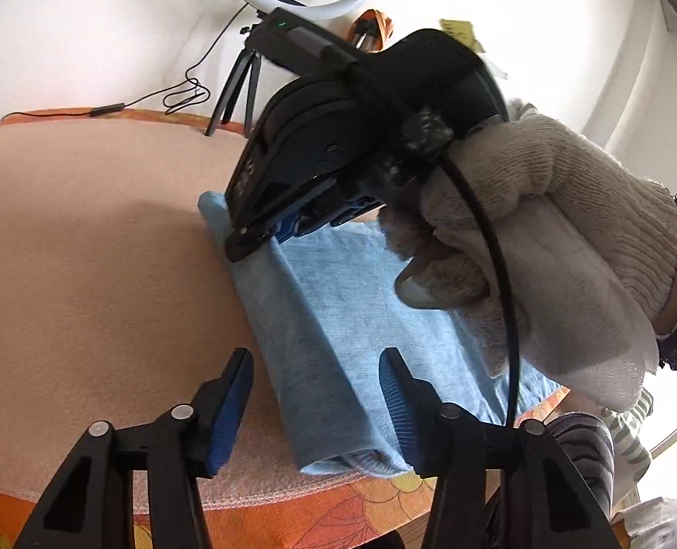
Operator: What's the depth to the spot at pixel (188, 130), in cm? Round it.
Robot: Approximately 41 cm
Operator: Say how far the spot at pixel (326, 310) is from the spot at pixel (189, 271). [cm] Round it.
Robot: Approximately 12 cm
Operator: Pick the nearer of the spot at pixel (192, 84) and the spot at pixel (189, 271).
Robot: The spot at pixel (189, 271)
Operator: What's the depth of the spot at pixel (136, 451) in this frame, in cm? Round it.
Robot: Approximately 6 cm
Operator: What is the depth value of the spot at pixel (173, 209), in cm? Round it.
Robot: Approximately 26 cm
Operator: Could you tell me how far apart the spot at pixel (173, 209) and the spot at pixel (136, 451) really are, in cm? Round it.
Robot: Approximately 26 cm
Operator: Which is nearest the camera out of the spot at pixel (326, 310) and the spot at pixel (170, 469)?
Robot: The spot at pixel (170, 469)
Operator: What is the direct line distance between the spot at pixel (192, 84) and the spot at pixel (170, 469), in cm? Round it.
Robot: Approximately 66 cm
